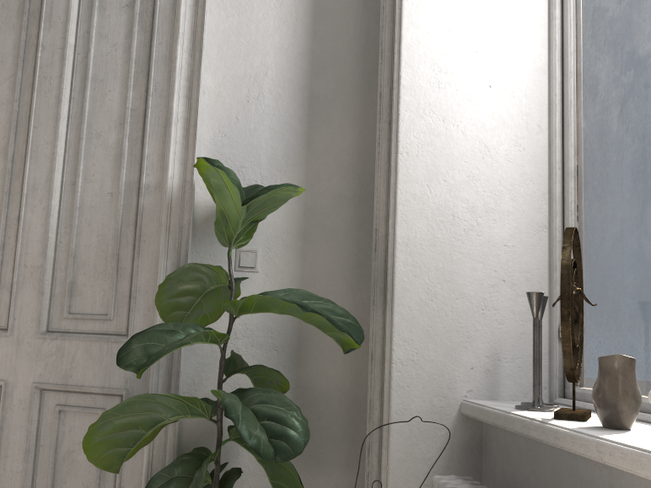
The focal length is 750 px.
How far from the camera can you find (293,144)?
2.56m

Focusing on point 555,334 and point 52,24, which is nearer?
point 555,334

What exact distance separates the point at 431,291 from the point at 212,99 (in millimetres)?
1013

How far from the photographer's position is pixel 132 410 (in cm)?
213

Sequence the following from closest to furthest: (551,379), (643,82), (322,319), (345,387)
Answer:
(643,82)
(322,319)
(551,379)
(345,387)

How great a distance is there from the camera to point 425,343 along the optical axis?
2.15 metres

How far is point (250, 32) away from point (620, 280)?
1.48 m

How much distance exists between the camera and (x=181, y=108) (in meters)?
2.53

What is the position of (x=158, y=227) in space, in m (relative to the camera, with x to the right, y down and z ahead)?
(-0.56, -0.06, 2.49)

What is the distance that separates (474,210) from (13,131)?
172 cm

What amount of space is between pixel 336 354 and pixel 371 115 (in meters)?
0.83

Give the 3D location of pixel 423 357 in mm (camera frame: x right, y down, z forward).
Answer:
(279, 324, 2142)

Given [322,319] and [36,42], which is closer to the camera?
[322,319]

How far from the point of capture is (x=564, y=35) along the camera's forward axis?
7.41ft

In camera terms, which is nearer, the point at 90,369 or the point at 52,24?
the point at 90,369

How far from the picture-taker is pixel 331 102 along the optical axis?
2.59 meters

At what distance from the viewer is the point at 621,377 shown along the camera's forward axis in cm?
144

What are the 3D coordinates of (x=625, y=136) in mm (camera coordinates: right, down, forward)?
(752, -269, 1893)

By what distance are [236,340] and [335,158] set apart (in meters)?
0.70

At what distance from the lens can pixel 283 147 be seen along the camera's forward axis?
8.38 feet

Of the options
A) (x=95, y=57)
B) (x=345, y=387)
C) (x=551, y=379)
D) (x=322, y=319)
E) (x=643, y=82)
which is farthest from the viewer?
(x=95, y=57)

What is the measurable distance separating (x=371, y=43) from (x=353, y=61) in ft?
0.30

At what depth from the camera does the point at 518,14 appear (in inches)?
90.7
